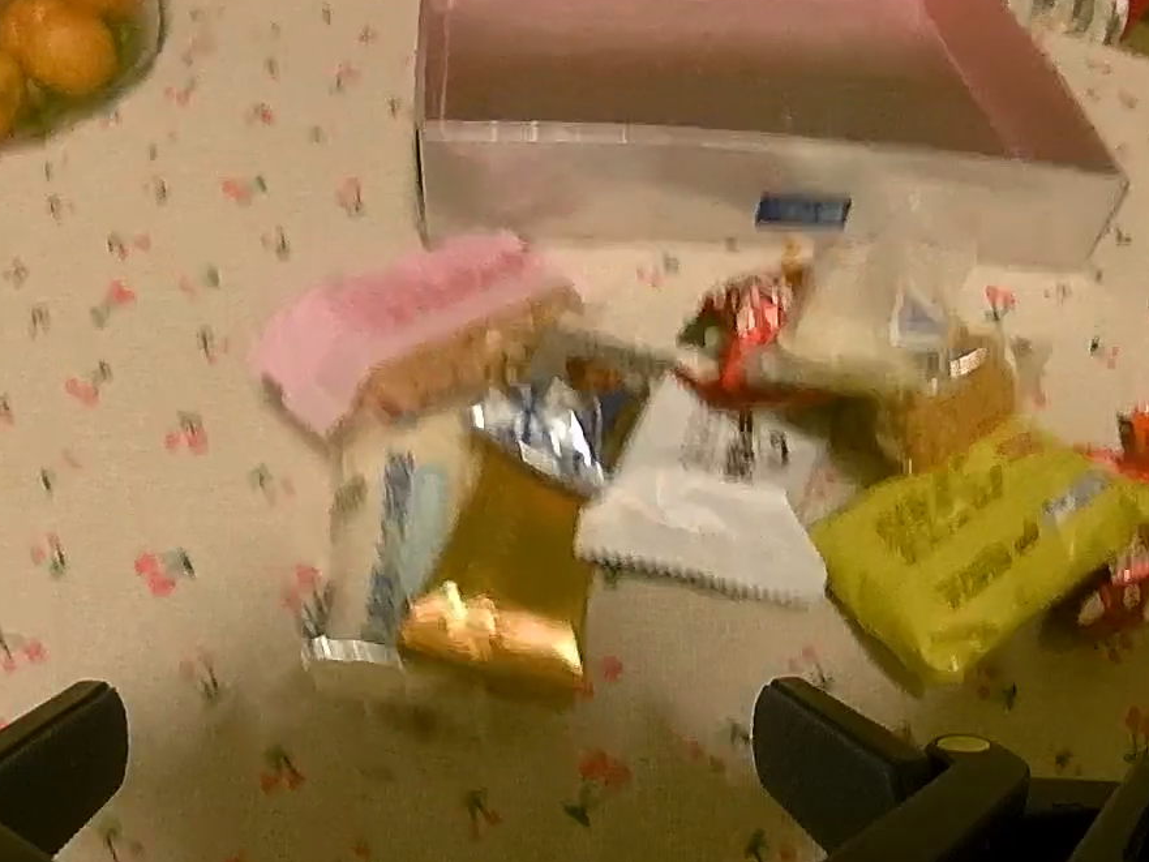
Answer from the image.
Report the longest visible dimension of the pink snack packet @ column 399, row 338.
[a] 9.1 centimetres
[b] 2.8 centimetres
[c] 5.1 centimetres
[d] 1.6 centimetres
a

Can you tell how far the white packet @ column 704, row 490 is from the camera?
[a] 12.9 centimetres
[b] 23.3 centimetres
b

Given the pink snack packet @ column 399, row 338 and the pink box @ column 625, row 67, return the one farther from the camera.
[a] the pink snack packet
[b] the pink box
b

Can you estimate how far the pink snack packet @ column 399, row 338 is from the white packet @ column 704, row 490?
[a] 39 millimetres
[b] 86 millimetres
b

